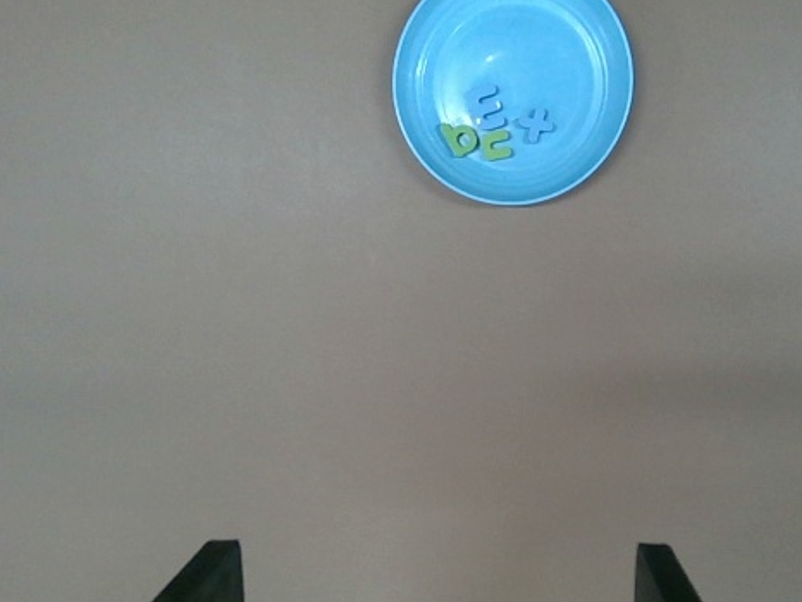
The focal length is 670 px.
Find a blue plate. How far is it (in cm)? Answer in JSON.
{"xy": [515, 55], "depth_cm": 56.6}
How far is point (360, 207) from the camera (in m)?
0.60
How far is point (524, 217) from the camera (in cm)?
59.6
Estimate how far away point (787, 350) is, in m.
0.61
